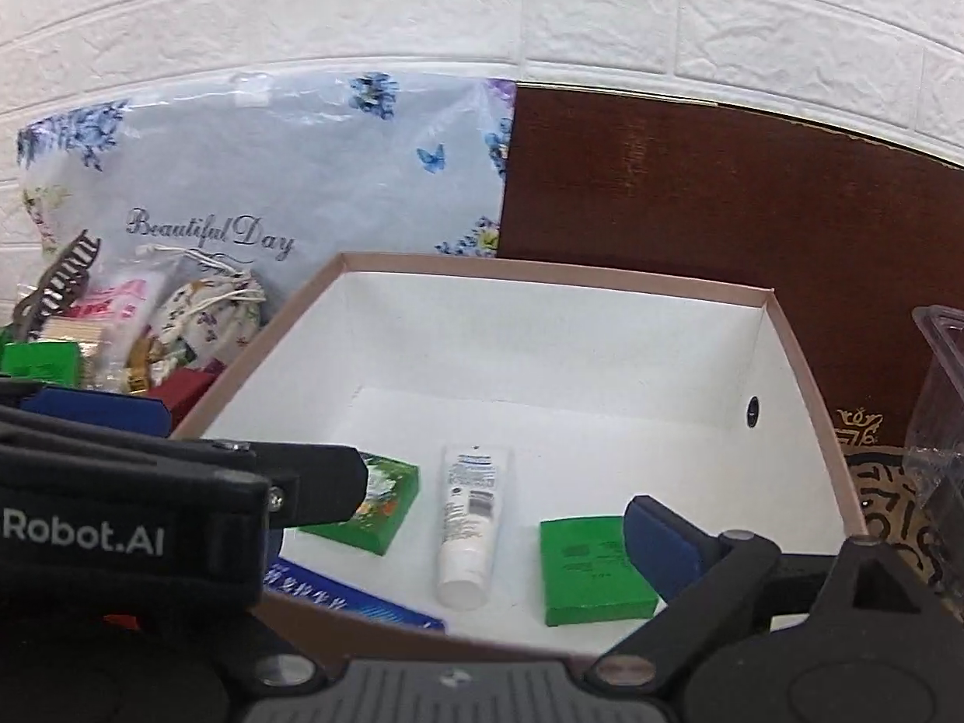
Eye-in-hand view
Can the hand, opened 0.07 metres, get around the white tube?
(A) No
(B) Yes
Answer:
(B)
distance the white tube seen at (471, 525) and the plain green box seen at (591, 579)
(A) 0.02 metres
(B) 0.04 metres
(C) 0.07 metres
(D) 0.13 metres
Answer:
(C)
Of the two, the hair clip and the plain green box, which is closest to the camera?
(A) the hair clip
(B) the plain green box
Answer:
(B)
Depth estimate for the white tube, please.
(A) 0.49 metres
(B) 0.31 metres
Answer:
(B)
